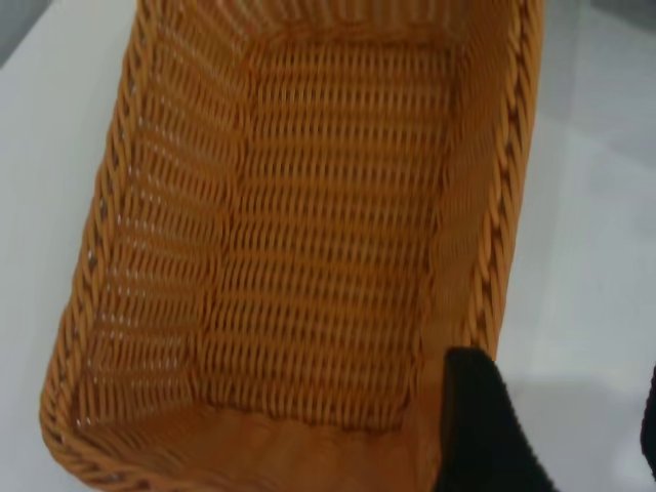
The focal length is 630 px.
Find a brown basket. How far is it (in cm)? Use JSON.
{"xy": [319, 245], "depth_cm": 37.4}
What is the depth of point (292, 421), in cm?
35.9
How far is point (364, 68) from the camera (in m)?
0.388
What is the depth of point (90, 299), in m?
0.291
